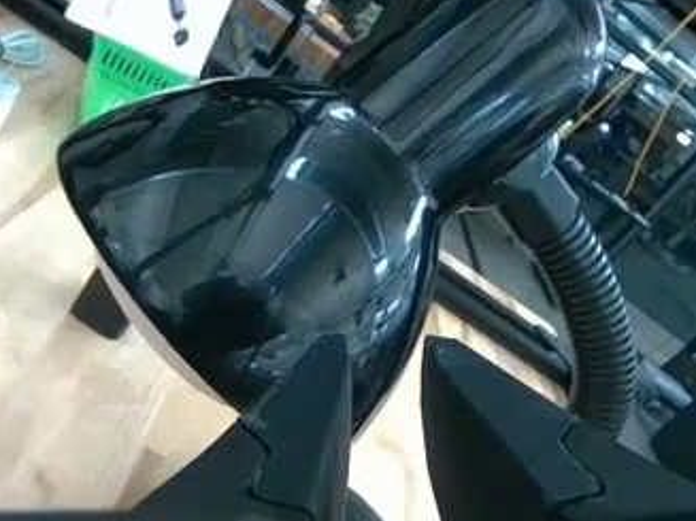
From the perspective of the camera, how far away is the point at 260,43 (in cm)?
166.7

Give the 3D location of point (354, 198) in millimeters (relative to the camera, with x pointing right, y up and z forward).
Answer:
(2, 17, 192)

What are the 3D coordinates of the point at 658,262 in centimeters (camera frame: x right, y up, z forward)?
(200.7, -1.2, 451.6)

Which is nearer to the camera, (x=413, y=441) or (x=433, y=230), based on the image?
(x=433, y=230)

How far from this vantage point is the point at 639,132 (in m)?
4.264

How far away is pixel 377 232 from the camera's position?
19.4 centimetres

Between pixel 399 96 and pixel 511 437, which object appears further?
pixel 399 96

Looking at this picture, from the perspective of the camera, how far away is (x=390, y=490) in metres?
0.443

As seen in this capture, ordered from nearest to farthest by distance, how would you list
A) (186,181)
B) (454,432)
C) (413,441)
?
(454,432) < (186,181) < (413,441)

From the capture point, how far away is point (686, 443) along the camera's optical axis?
3401 millimetres

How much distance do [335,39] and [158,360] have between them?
1.500 m

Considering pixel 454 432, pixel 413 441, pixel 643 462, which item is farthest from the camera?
pixel 413 441

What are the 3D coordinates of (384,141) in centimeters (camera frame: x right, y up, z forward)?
(1.0, 3.4, 19.7)

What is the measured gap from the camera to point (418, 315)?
202 millimetres

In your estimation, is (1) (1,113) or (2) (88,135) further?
(1) (1,113)

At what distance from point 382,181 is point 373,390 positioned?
59mm

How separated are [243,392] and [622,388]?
0.142m

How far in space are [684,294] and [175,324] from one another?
491.0cm

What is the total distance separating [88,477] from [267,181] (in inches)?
7.57

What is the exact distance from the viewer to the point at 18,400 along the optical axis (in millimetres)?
314

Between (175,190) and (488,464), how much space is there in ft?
0.429

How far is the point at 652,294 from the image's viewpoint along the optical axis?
456.8 cm

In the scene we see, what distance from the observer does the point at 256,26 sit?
1652 millimetres
